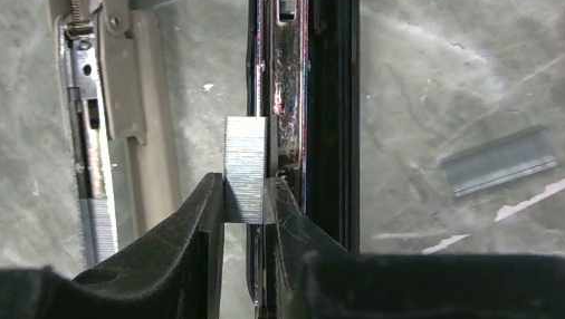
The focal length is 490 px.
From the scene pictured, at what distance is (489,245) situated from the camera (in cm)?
16.7

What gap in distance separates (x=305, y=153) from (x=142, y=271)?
0.09 m

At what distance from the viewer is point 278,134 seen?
0.16 metres

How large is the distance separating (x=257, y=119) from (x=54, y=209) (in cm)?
12.2

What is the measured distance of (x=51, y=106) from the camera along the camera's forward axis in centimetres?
20.6

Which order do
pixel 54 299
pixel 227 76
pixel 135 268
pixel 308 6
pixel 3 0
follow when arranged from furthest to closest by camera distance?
pixel 3 0 → pixel 227 76 → pixel 308 6 → pixel 135 268 → pixel 54 299

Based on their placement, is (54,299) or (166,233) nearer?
(54,299)

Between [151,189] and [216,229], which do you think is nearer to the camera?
[216,229]

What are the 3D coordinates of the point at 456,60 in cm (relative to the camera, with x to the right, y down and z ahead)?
(5.7, -3.2, 15.8)

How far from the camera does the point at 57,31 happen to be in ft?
0.54

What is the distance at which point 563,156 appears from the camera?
0.16 m

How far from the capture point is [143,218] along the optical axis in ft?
0.61

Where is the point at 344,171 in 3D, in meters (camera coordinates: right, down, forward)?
(0.020, 0.004, 0.162)

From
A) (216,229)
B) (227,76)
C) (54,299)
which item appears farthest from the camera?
(227,76)

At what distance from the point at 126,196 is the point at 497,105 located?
13.2 centimetres

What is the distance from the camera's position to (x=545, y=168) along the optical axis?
0.517 ft

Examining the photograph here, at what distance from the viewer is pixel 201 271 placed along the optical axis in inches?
3.51

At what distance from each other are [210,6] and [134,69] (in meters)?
0.04

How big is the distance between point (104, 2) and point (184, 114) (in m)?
0.05

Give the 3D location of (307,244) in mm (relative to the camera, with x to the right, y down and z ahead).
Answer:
(4, 16, 91)

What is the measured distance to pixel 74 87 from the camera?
0.556 ft

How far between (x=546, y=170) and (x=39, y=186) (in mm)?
203

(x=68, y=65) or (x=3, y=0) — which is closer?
(x=68, y=65)
